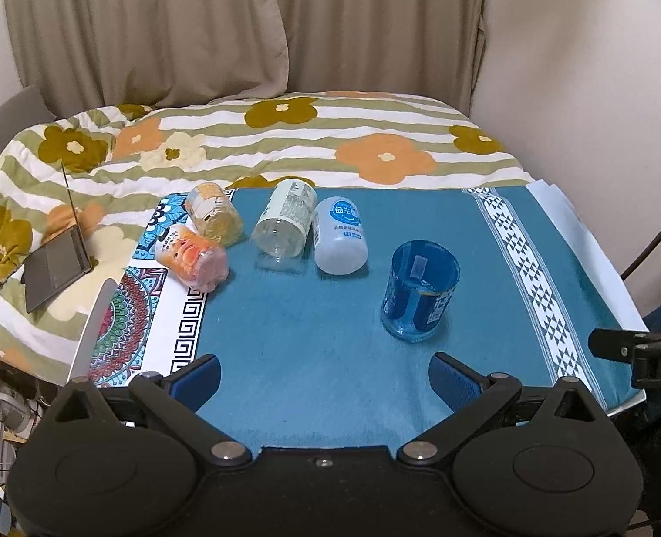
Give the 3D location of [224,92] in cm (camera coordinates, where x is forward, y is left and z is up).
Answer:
(128.4, 48.4, 81.6)

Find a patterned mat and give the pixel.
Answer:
(135, 312)

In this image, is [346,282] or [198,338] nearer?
[198,338]

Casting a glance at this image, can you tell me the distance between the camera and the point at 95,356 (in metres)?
0.283

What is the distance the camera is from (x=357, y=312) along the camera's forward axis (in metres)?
0.348

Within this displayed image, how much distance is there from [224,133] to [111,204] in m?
0.456

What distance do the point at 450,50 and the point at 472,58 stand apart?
11.7cm

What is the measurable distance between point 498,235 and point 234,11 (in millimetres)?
1294

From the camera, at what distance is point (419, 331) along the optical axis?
1.005 feet

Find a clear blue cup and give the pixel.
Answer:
(419, 291)

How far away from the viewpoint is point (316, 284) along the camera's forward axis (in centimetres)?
37.2

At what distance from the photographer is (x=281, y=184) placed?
40.0 cm

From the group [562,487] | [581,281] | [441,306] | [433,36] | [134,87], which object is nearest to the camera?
[562,487]

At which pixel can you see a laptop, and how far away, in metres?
[57, 264], 0.621 metres

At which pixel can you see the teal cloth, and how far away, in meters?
[314,329], 0.332 meters

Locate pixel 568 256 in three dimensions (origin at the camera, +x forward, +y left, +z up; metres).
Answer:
(0.408, -0.372, 0.024)

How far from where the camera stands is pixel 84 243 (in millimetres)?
679

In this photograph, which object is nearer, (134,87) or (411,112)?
(411,112)

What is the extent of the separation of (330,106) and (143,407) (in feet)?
3.945

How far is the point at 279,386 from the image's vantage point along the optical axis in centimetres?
29.0

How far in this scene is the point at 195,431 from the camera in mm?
63

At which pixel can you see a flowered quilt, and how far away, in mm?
(288,142), 952 mm
